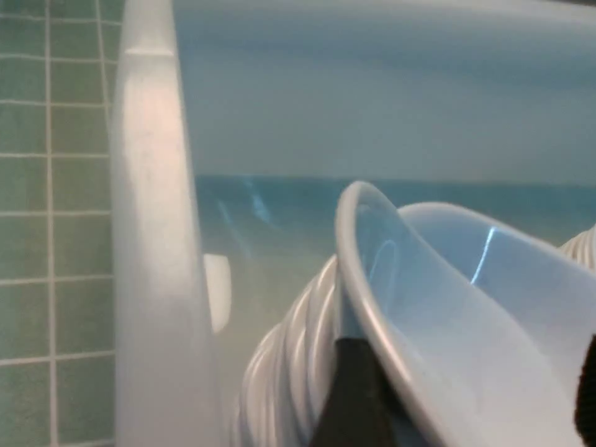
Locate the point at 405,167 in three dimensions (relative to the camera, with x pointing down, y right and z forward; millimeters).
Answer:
(-42, 80, 424)

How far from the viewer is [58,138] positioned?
0.377 meters

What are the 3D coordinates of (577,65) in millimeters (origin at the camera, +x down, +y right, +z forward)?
(-101, 178, 372)

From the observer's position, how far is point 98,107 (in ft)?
1.321

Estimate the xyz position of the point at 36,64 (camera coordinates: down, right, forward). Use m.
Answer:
(-0.119, -0.195, 0.416)

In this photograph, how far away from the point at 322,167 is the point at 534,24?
15.8 centimetres

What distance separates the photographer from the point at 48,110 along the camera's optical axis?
39.1cm

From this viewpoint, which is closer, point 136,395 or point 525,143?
point 136,395

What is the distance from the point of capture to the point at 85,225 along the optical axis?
34.2 centimetres

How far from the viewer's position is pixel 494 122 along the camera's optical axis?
402 millimetres

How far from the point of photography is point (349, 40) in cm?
32.9

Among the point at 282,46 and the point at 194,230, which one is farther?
the point at 282,46

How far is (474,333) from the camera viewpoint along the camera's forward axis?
18.9cm

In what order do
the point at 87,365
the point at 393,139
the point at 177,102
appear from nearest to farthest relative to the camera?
the point at 177,102, the point at 87,365, the point at 393,139

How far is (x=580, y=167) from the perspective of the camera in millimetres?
457

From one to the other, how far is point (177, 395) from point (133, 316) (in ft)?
0.089

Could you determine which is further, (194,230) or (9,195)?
(9,195)

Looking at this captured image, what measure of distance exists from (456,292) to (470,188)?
0.883 feet

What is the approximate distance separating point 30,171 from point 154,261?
0.743ft

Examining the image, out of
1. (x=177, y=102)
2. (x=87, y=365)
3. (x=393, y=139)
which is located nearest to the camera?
(x=177, y=102)

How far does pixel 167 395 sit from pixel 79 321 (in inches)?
6.98

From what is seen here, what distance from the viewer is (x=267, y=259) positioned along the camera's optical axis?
0.360 m

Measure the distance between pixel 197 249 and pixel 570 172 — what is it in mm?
377
